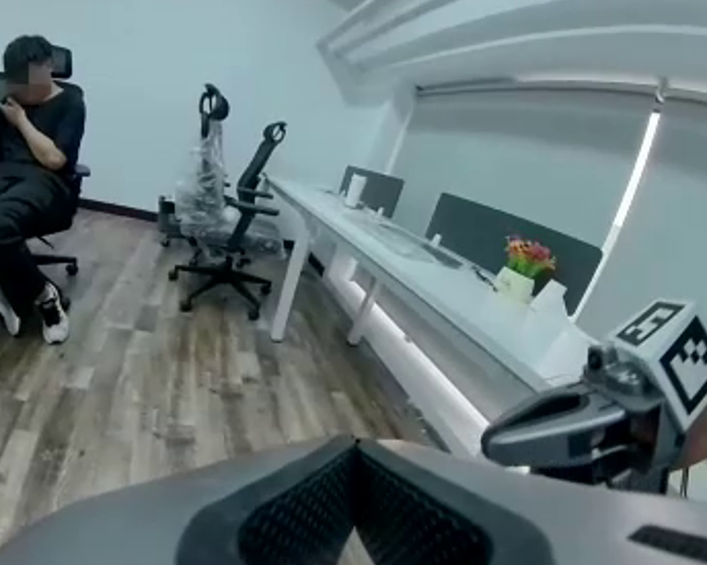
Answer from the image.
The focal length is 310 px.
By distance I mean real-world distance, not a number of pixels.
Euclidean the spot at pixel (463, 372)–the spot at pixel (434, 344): 27 centimetres
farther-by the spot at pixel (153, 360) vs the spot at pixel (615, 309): 18 centimetres
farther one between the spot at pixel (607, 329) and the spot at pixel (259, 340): The spot at pixel (259, 340)
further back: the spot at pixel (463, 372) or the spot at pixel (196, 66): The spot at pixel (196, 66)
